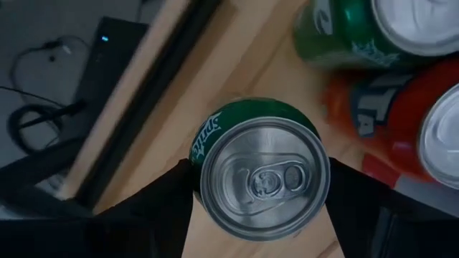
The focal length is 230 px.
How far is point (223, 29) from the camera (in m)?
0.207
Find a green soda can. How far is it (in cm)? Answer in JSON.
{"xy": [259, 158], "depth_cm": 9.4}
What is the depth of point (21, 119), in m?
1.114
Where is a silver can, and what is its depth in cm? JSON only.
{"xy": [418, 22], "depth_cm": 9.0}
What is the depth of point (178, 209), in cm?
8.0
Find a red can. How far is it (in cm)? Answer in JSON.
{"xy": [389, 108], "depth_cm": 12.0}
